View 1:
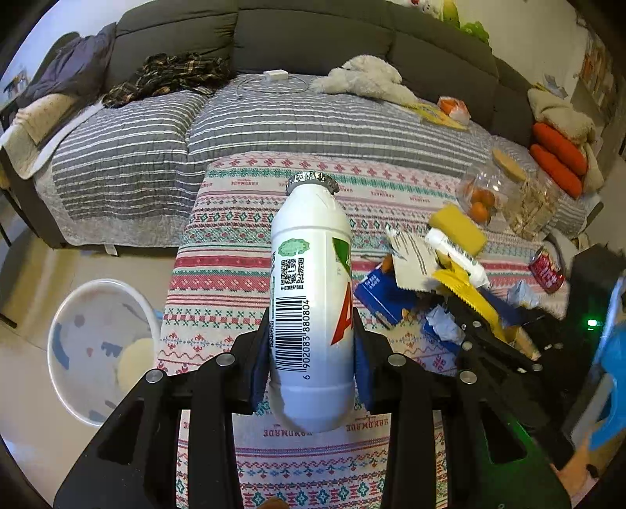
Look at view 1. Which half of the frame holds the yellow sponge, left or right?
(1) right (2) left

1

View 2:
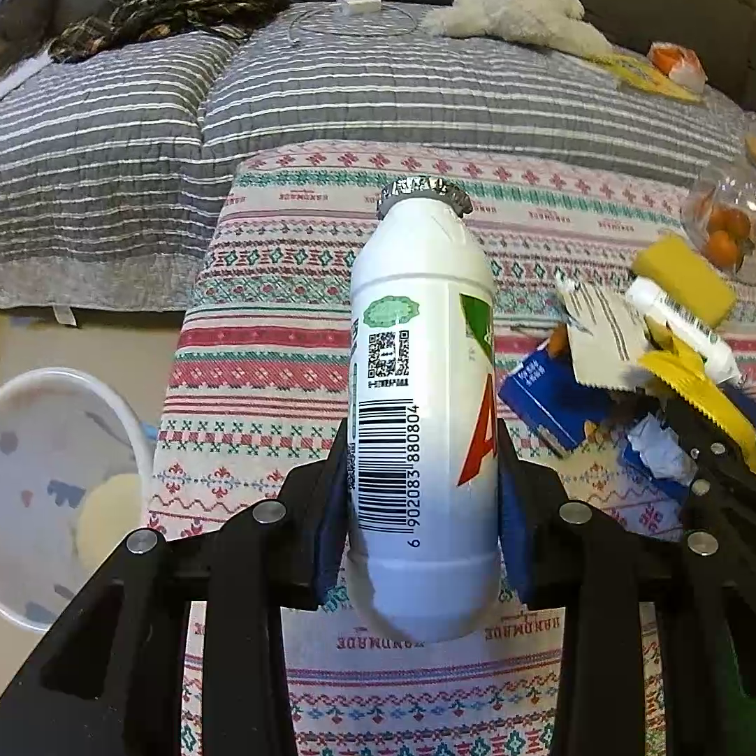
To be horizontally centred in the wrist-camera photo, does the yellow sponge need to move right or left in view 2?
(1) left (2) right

1

